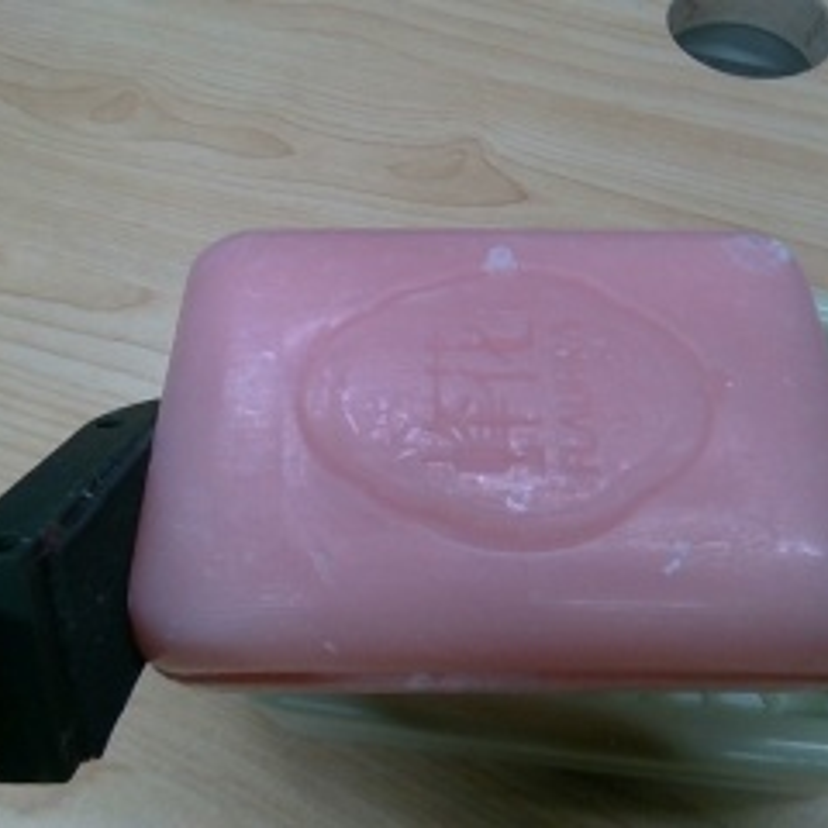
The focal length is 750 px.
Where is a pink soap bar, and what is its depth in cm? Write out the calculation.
Position in the image: (505, 484)
Edges: (510, 232), (510, 688)
Apparent span = 688 − 232 = 456 px
Physical span ≈ 4.8 cm
Depth = focal length × physical span / apparent span = 750 × 4.8 / 456 = 7.9 cm
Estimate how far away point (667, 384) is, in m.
0.076
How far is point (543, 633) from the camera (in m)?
0.068
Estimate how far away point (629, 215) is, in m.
0.193
